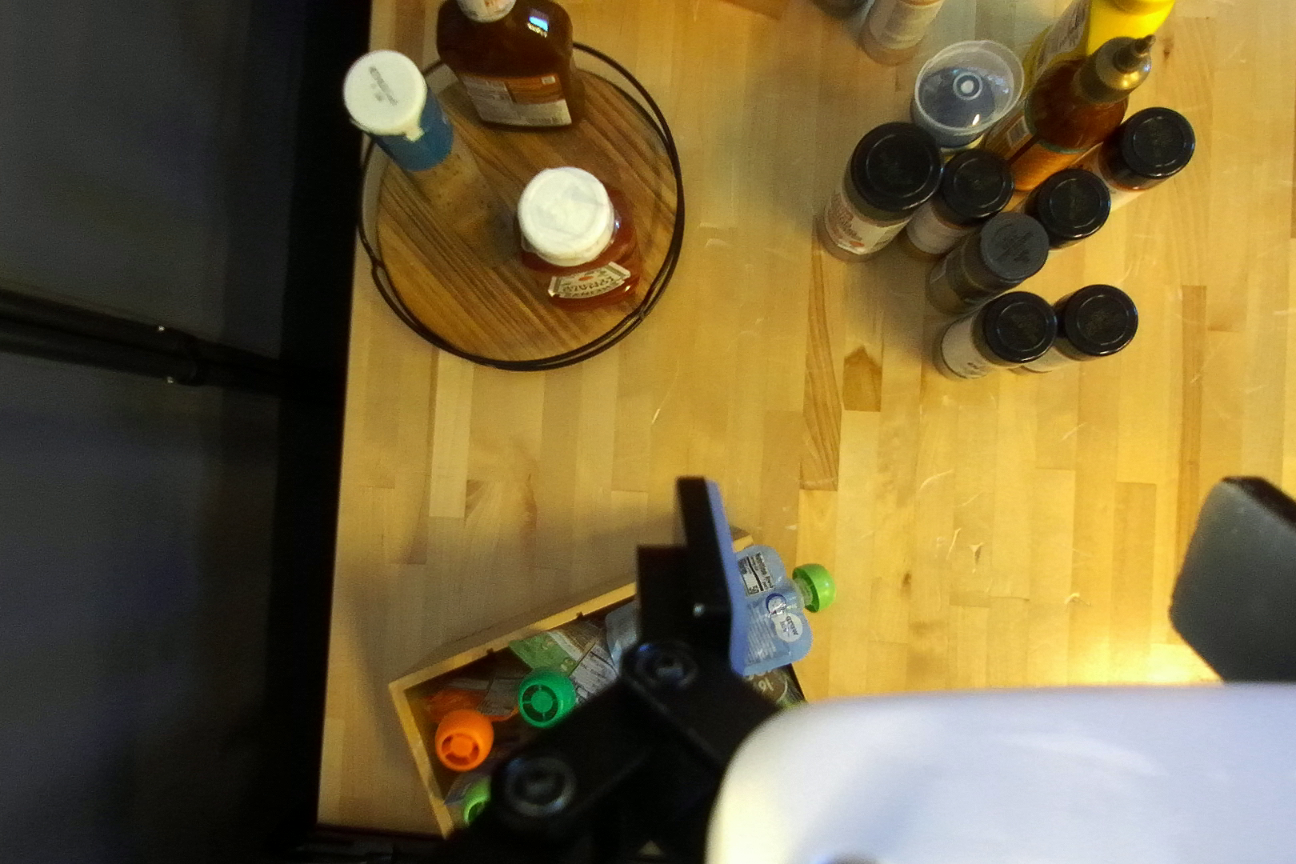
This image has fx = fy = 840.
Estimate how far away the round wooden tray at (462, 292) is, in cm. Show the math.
Physical span ≈ 24.8 cm
Edge pixels: (360, 237), (682, 188)
Apparent span = sqrt((682 - 360)^2 + (237 - 188)^2) = 326 px
Distance = focal length * physical span / apparent span = 840 * 24.8 / 326 = 63.9 cm
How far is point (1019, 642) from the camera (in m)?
0.612
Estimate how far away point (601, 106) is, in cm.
62.6
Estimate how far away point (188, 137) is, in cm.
71.7
